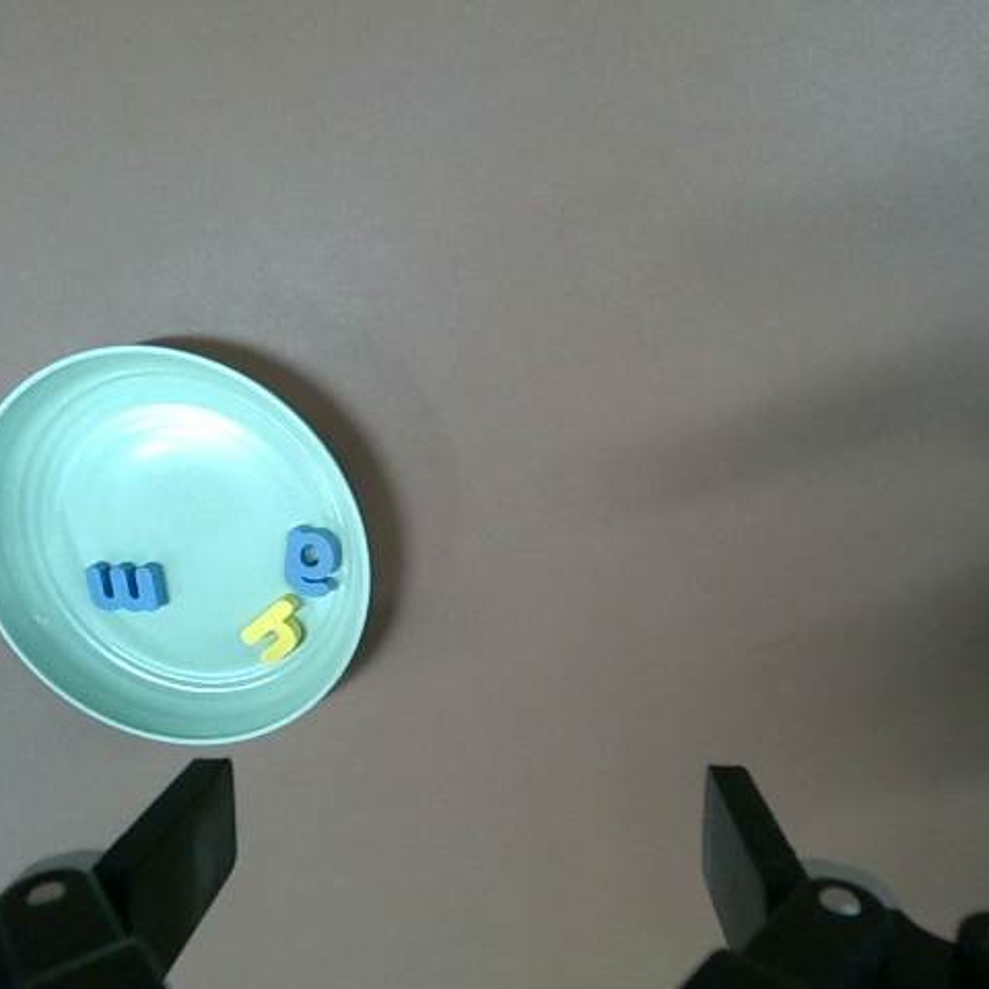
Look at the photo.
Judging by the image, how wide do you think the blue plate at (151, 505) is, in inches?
7.8 in
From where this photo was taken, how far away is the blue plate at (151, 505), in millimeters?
390 mm
